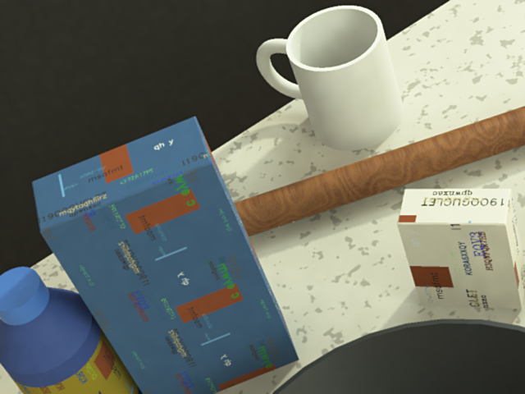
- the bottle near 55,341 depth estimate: 0.625 m.
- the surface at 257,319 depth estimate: 0.660 m.
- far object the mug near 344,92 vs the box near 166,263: The mug.
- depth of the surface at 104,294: 0.615 m.
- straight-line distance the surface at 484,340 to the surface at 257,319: 0.129 m.
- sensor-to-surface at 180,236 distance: 0.601 m.
